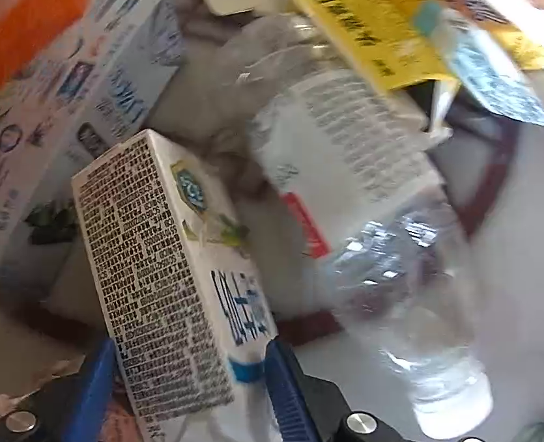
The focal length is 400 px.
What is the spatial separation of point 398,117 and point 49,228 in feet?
0.478

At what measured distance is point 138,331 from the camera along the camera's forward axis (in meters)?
0.113

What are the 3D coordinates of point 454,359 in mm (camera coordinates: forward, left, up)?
(130, -69, -48)

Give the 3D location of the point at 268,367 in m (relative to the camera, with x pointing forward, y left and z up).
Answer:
(0.115, 0.000, -0.044)

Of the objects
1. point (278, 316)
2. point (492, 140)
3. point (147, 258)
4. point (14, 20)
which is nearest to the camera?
point (14, 20)

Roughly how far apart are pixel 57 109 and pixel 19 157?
0.025 m

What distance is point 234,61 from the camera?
139 mm

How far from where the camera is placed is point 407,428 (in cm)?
15.2

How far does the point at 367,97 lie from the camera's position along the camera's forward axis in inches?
5.20

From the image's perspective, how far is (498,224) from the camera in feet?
0.585

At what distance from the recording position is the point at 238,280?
0.136 m

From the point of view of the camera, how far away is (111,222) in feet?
0.403

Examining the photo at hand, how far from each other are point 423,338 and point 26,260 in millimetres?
160

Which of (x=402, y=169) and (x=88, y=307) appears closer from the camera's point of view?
(x=402, y=169)

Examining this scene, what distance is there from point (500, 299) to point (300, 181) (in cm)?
12.1

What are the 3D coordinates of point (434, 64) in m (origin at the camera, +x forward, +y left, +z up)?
(0.139, -0.066, 0.061)

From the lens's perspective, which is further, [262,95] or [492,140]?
[492,140]

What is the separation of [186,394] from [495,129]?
0.201 meters

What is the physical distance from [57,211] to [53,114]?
4.2 centimetres

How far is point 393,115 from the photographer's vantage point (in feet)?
0.436

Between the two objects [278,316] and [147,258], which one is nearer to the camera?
[147,258]

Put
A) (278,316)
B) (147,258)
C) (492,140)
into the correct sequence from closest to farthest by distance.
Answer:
(147,258) → (278,316) → (492,140)

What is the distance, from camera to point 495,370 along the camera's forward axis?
15.9 cm
